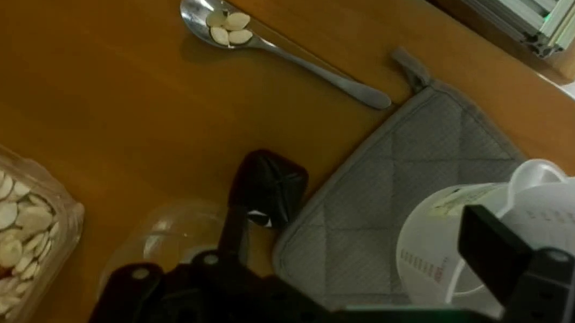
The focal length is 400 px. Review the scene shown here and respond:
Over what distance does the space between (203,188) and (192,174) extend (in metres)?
0.014

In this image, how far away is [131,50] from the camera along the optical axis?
11.99 inches

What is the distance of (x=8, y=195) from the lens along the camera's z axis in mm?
277

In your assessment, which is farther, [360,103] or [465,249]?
[360,103]

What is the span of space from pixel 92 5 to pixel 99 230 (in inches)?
6.80

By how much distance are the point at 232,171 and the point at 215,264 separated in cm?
20.0

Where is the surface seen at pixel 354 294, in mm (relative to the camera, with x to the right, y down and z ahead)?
(53, 106, 312)

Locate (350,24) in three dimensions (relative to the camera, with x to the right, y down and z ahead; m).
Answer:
(0.049, -0.107, 0.312)

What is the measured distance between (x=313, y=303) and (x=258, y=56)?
9.80 inches

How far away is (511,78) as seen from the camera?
12.50 inches

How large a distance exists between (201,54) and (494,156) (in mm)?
243

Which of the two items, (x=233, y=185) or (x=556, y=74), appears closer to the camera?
(x=233, y=185)

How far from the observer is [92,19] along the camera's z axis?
30.3 centimetres

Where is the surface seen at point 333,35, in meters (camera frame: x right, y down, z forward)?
(0.036, -0.098, 0.311)

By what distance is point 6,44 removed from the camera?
11.81 inches

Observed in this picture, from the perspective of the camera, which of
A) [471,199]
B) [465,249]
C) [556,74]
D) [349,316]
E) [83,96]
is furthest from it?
[556,74]

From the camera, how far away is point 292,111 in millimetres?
311

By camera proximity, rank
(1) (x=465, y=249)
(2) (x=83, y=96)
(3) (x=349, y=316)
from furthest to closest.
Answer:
1. (2) (x=83, y=96)
2. (1) (x=465, y=249)
3. (3) (x=349, y=316)

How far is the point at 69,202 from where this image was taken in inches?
11.51

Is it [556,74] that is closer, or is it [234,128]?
[234,128]

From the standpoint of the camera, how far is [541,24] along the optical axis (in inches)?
16.46

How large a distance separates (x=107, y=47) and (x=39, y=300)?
20.0cm

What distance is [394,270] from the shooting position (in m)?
0.313
